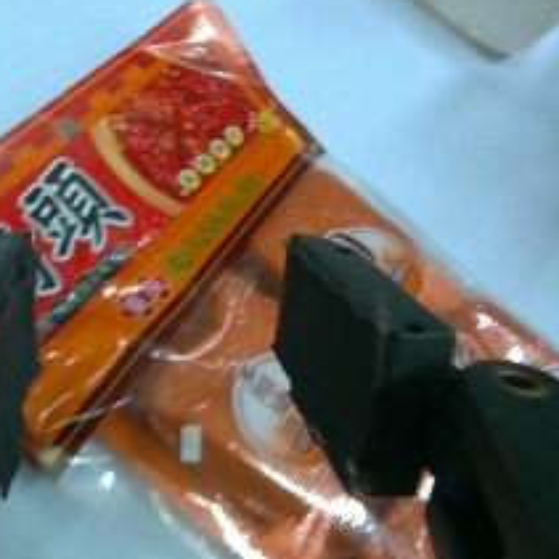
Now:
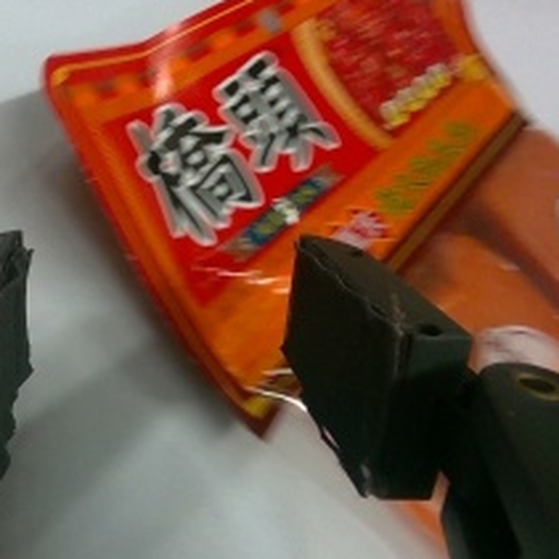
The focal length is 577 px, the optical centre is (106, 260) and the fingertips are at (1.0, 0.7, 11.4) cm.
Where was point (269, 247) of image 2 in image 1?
[63, 324]
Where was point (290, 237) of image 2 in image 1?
[82, 312]
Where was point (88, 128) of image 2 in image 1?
out of view
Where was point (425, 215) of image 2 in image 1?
[203, 271]
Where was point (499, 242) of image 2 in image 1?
[267, 283]
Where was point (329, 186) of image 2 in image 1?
[122, 260]
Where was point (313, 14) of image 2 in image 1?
[109, 111]
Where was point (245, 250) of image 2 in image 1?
[44, 330]
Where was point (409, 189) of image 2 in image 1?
[193, 248]
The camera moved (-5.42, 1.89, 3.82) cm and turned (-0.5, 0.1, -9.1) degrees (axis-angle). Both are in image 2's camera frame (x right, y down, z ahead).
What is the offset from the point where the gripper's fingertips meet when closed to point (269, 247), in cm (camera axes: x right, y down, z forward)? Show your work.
Match in image 1: (63, 324)
Lens distortion: small
Without the rotation = (63, 324) rotated by (0.5, -0.1, 9.1) degrees = (53, 311)
Shift in x = 53 - 269 = -216 px
Pixels from centre = 53 - 106 = -53 px
Depth = (focal length * move right - pixels from centre * move ahead) / shift = (577 * (-5.42) - (-53) * 3.82) / (-216) = (-3127.34 - (-202.46)) / (-216) = -2924.88 / (-216) = 13.5 cm
Right of the camera = (x - centre x) * depth / focal length = (269 - 106) * 13.5 / 577 = 3.8 cm
Down from the camera = (y - centre y) * depth / focal length = (247 - 260) * 13.5 / 577 = -0.3 cm
Offset = (right, down, depth) - fingertips = (3.8, -0.3, 13.5) - (1.0, 0.7, 11.4) = (2.8, -1.0, 2.1) cm
Would closing now pinch that exact spot? no
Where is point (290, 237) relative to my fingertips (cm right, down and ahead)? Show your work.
Match in image 1: (82, 312)
Lens distortion: small
Without the rotation = (82, 312) rotated by (0.5, -0.1, 9.1) degrees = (73, 302)
Shift in x = 73 - 290 = -217 px
Pixels from centre = 73 - 106 = -33 px
Depth = (focal length * move right - pixels from centre * move ahead) / shift = (577 * (-5.42) - (-33) * 3.82) / (-217) = (-3127.34 - (-126.06)) / (-217) = -3001.28 / (-217) = 13.8 cm
Right of the camera = (x - centre x) * depth / focal length = (290 - 106) * 13.8 / 577 = 4.4 cm
Down from the camera = (y - centre y) * depth / focal length = (237 - 260) * 13.8 / 577 = -0.6 cm
Offset = (right, down, depth) - fingertips = (4.4, -0.6, 13.8) - (1.0, 0.7, 11.4) = (3.4, -1.3, 2.4) cm
Would closing now pinch that exact spot? no
